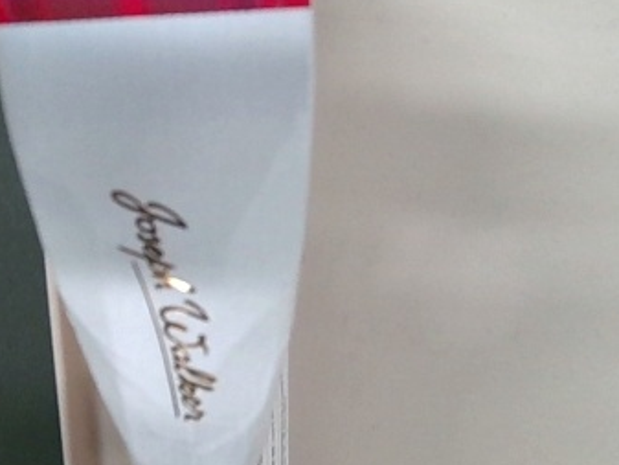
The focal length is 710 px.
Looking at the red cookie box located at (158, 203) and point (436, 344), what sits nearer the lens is the red cookie box located at (158, 203).
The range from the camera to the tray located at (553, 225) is 23.5 cm.
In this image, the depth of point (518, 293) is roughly 24.0 cm.
